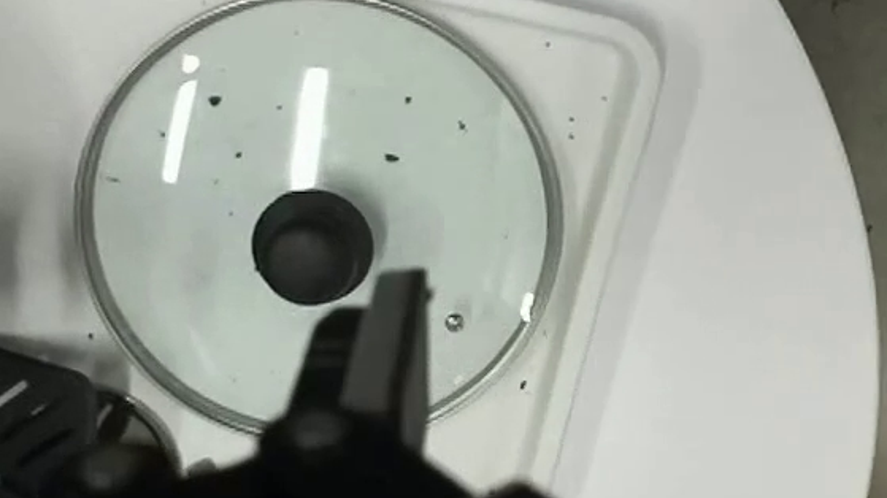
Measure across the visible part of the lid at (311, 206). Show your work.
Physical size ≈ 24.6 cm
Opposite edges: (80, 225), (558, 187)
Size in pixels = √((558 - 80)² + (225 - 187)²) = 480 px
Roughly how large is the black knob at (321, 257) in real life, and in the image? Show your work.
Physical size ≈ 5.7 cm
Opposite edges: (275, 201), (350, 292)
Size in pixels = √((350 - 275)² + (292 - 201)²) = 118 px
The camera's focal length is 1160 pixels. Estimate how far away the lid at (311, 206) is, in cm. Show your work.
Depth = focal length · physical size / size in pixels = 1160 · 24.6 / 480 = 59.5 cm
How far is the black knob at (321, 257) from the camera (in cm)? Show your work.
Depth = focal length · physical size / size in pixels = 1160 · 5.7 / 118 = 56.0 cm
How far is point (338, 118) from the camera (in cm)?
58.6
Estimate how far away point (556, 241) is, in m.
0.606
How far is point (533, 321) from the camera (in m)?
0.620
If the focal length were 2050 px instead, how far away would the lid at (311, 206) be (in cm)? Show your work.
Depth = focal length · physical size / size in pixels = 2050 · 24.6 / 480 = 105.1 cm
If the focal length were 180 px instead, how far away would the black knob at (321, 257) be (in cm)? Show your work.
Depth = focal length · physical size / size in pixels = 180 · 5.7 / 118 = 8.7 cm
